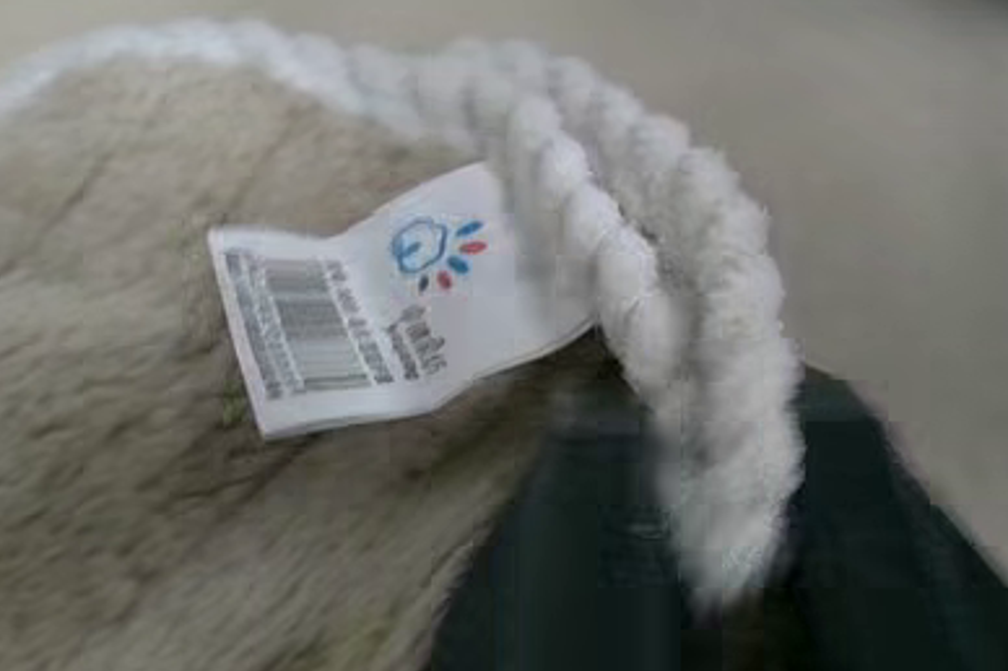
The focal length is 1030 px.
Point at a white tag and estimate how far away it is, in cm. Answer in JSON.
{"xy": [357, 323], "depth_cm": 10.1}
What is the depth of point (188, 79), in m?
0.124
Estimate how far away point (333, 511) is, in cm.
9.3
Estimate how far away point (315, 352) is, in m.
0.098
